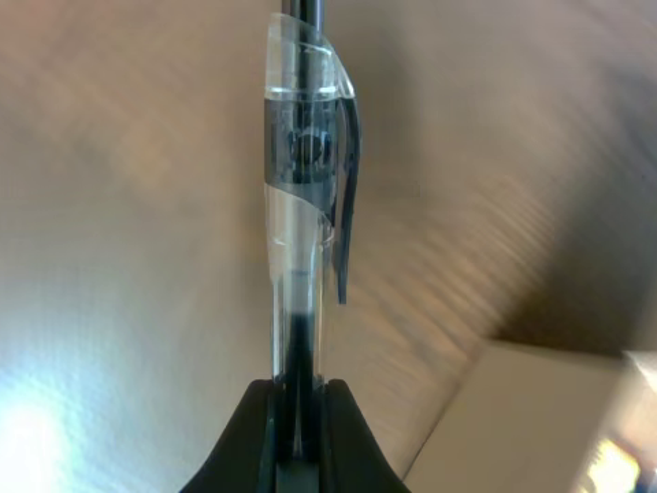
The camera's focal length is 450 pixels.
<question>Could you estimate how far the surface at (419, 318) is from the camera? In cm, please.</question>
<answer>28 centimetres</answer>
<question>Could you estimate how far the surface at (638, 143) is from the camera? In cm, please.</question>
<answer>35 centimetres</answer>
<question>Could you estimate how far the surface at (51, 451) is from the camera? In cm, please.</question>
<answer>21 centimetres</answer>
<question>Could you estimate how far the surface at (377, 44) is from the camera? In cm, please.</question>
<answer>28 centimetres</answer>
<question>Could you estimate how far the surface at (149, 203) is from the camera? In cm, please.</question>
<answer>23 centimetres</answer>
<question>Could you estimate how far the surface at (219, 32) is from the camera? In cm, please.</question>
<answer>25 centimetres</answer>
